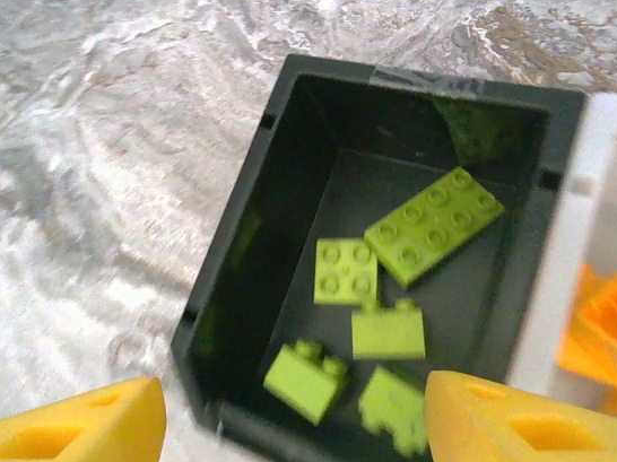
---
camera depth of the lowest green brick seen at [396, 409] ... 7.5 in.
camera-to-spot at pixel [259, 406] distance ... 8.5 in.
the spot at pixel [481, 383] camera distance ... 3.3 in.
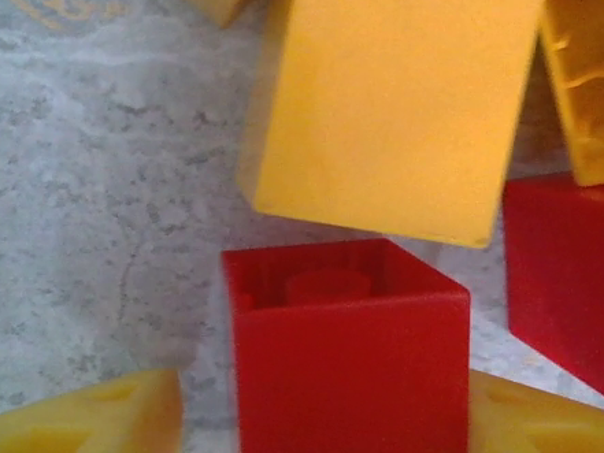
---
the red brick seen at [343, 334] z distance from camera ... 2.6 in.
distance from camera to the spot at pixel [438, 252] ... 4.1 in.
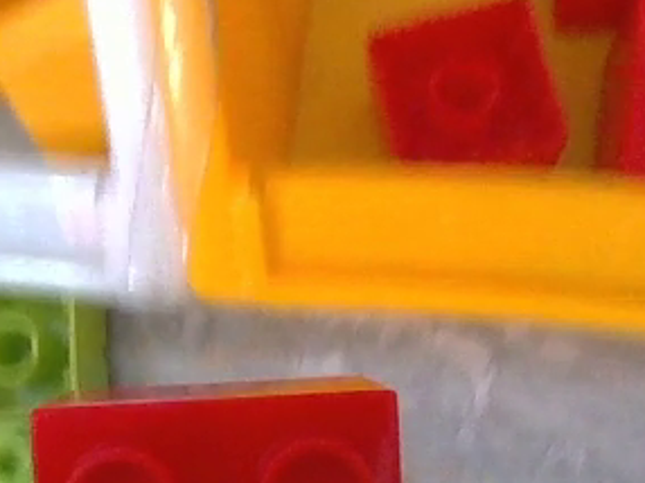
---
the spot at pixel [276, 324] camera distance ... 7.7 in.
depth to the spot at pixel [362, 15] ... 8.2 in.
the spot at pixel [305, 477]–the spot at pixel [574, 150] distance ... 5.7 in.
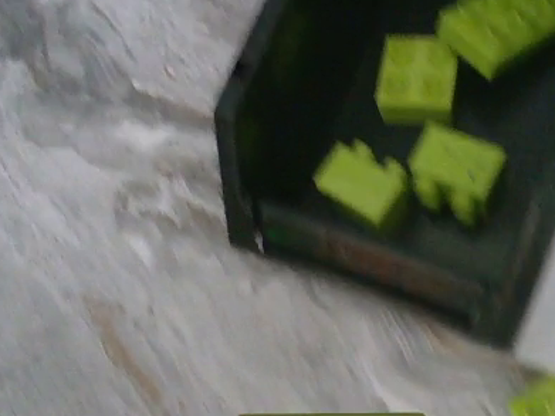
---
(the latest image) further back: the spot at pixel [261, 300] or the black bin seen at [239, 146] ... The spot at pixel [261, 300].
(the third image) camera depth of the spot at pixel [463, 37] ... 7.1 in.
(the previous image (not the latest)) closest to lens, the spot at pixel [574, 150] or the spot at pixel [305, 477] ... The spot at pixel [305, 477].
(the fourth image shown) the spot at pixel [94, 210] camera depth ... 12.2 in.
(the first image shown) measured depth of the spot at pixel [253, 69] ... 11.8 in.
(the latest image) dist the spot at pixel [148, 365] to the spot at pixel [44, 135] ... 6.1 in.
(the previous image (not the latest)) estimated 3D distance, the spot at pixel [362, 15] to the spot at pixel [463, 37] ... 1.4 in.
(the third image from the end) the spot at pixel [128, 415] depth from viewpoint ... 2.9 in.
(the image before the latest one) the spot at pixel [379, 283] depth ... 6.3 in.
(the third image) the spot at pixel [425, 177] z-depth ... 6.0 in.
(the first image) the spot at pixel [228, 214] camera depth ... 7.4 in.
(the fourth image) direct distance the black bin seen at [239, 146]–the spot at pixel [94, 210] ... 5.3 in.
